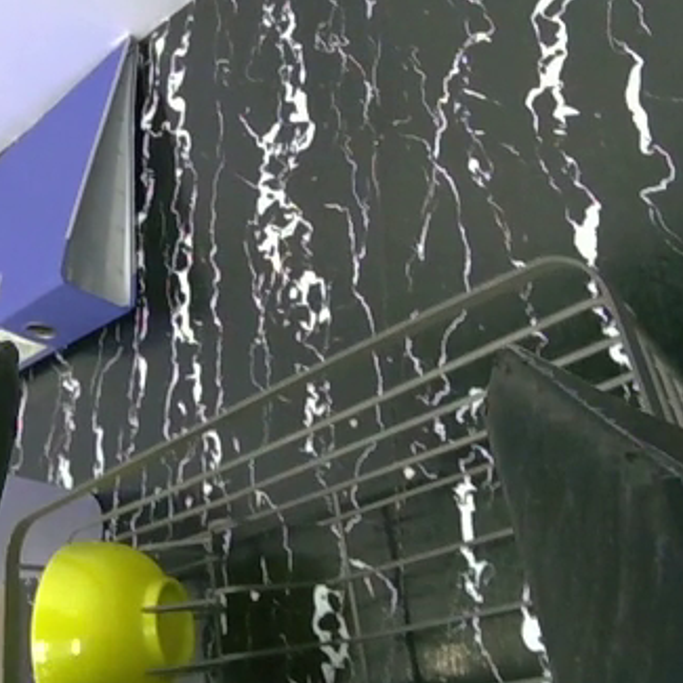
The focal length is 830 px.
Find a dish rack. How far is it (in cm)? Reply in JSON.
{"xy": [326, 520], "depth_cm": 47.3}
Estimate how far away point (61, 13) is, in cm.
76.5
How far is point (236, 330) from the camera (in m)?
0.58
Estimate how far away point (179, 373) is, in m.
0.61
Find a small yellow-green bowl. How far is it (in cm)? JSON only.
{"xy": [99, 648], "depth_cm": 43.6}
